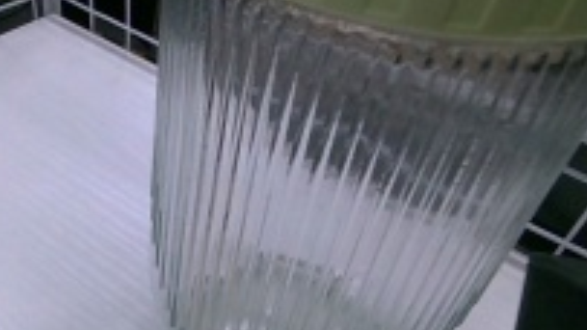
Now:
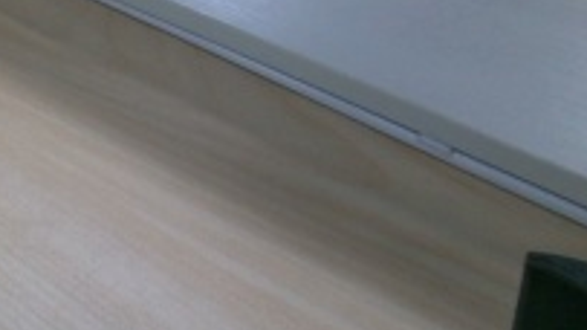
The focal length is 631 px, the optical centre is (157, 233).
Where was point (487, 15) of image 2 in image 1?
out of view
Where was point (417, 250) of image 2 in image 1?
out of view
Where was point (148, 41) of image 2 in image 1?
out of view
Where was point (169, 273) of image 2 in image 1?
out of view
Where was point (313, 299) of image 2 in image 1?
out of view
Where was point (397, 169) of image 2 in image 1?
out of view
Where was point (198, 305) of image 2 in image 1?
out of view
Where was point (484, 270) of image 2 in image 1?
out of view
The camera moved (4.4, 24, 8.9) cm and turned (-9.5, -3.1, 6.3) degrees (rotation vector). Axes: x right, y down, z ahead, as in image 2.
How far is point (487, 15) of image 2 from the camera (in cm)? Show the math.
In image 1: out of view, so can't triangulate
Estimated depth ≈ 19.8 cm
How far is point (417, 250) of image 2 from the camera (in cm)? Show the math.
In image 1: out of view, so can't triangulate
Estimated depth ≈ 16.9 cm
